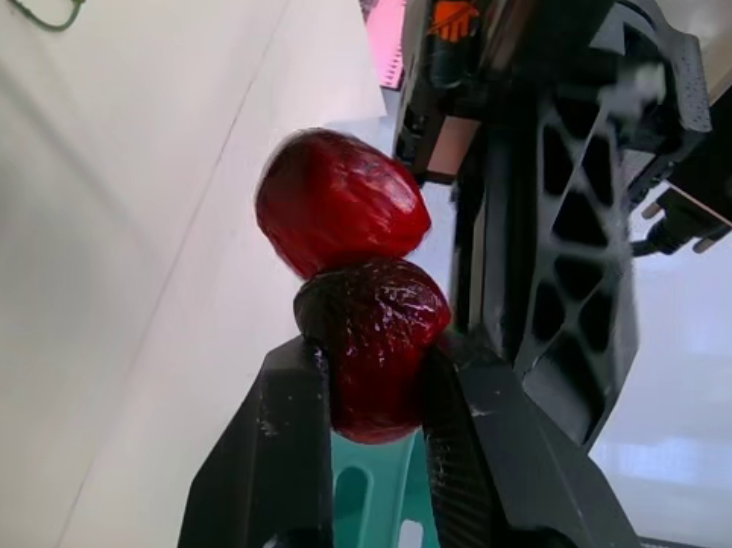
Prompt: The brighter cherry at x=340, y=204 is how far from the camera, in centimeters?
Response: Around 9.5cm

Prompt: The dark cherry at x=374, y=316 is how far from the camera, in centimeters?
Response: Around 8.9cm

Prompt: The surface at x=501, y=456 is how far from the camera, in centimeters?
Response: Around 6.5cm

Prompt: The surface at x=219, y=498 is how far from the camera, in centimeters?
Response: Around 6.1cm

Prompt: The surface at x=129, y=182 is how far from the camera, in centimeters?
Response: Around 31.9cm

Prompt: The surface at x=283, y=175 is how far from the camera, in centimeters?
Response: Around 10.2cm

